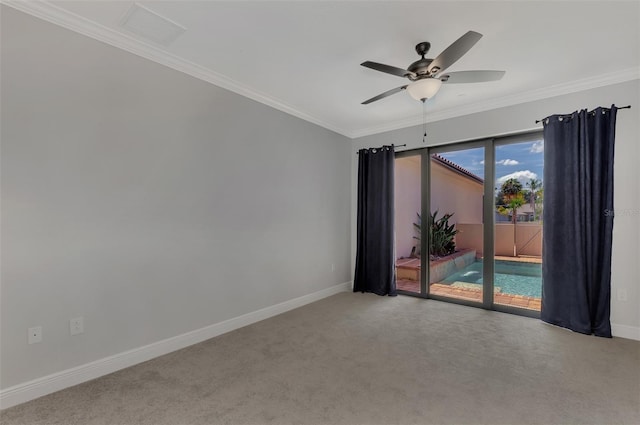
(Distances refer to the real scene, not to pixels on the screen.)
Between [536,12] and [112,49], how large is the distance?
10.4 ft

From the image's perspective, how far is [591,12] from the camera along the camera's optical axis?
2.08 meters

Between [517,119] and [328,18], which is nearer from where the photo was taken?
[328,18]

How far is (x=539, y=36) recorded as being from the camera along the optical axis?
2350mm

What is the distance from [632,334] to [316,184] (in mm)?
3781

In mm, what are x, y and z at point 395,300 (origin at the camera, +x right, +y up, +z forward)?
(1088, -1268, 4242)

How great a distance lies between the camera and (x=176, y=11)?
2.07 meters

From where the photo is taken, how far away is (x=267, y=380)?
2.17 meters

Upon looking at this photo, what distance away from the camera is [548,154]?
10.7 feet

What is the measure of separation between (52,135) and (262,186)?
188 cm

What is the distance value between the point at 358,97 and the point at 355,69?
69 cm

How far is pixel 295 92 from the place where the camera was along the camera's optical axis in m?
3.41

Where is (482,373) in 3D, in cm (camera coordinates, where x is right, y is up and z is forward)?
(125, -123, 226)

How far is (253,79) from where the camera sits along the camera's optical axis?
3.08m

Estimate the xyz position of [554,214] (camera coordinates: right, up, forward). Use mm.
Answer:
(2574, -22, 3232)

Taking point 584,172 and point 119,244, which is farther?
point 584,172

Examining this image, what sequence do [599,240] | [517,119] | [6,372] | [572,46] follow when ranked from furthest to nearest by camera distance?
[517,119] > [599,240] > [572,46] > [6,372]

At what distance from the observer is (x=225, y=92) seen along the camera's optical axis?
122 inches

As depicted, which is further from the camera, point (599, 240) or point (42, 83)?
point (599, 240)

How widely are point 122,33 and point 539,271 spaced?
4908 mm

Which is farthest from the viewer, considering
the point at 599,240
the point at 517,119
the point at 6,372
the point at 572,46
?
the point at 517,119

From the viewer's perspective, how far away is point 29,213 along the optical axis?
1.96m

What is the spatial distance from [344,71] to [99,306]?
293cm
